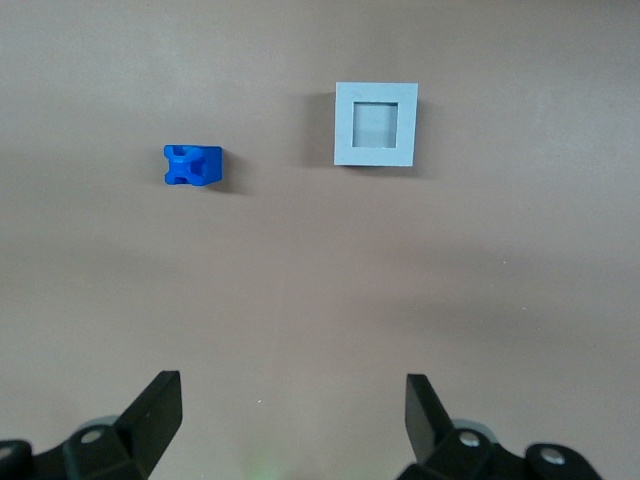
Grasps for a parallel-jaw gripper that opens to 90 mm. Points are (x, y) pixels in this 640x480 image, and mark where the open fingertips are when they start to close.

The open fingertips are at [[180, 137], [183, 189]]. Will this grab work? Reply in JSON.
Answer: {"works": true}

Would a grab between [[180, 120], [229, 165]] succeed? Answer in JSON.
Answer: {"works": false, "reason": "slips"}

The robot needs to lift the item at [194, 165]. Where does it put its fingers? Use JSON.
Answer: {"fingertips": [[163, 143], [213, 185]]}

